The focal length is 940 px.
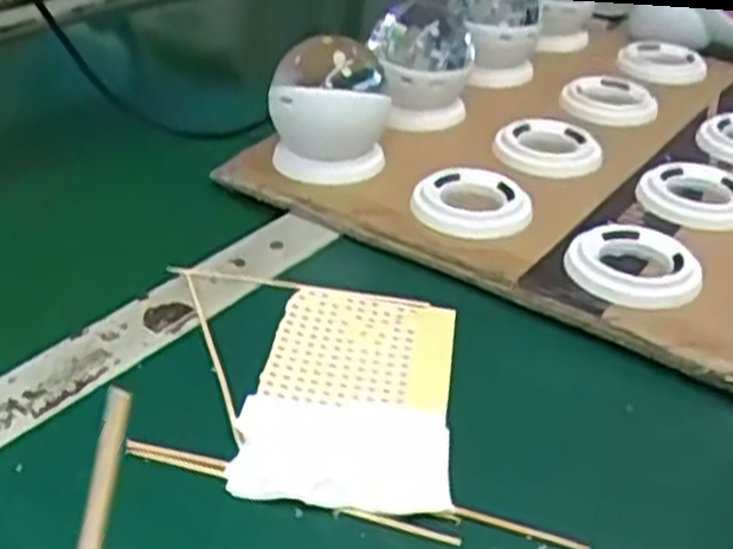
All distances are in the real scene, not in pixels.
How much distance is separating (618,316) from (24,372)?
0.309m

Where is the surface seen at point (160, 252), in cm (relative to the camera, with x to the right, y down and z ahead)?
(-16.4, -1.7, 74.5)

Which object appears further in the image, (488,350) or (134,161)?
(134,161)

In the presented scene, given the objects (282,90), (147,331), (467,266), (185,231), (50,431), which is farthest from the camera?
(185,231)

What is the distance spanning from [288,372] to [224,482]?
0.081 m

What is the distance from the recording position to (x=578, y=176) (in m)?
0.679

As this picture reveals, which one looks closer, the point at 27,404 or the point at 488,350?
the point at 27,404

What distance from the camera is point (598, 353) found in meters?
0.503

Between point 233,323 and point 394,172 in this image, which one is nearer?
point 233,323

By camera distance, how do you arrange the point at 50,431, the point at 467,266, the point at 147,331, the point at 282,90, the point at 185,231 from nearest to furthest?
the point at 50,431 < the point at 147,331 < the point at 467,266 < the point at 282,90 < the point at 185,231

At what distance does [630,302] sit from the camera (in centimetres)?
51.7

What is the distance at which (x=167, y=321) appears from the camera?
0.497 meters

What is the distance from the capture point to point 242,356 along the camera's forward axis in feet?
1.537

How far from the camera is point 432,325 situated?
50.7cm

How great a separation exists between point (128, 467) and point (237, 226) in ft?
0.935

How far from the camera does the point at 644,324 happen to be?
20.03 inches

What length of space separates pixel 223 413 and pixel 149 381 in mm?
46

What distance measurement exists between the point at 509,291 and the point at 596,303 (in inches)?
1.95

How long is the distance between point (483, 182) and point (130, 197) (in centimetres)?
28.8

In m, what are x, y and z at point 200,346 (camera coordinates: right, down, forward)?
(-0.085, 0.037, 0.481)

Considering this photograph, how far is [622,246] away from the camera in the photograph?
56.7cm

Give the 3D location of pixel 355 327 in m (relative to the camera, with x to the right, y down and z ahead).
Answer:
(-0.006, 0.028, 0.505)

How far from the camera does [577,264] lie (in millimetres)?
537
